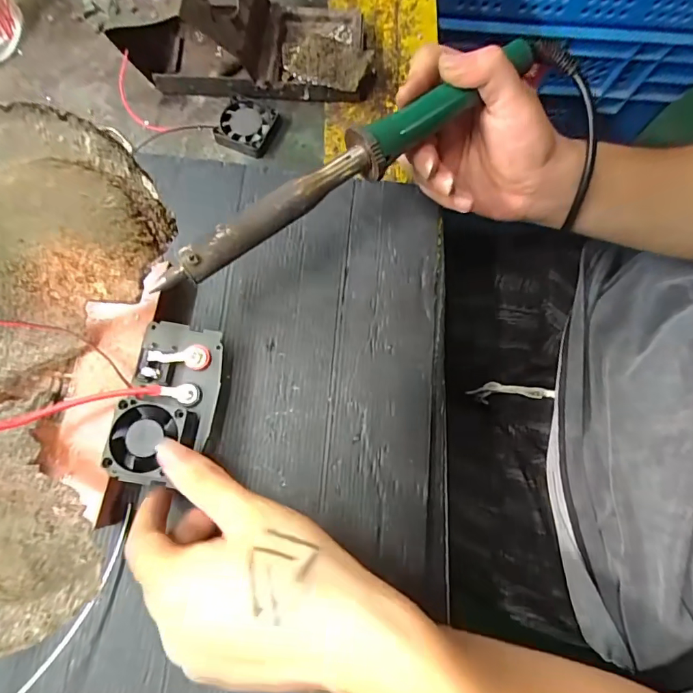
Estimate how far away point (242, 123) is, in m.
0.341
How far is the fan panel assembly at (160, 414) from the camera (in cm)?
27.2
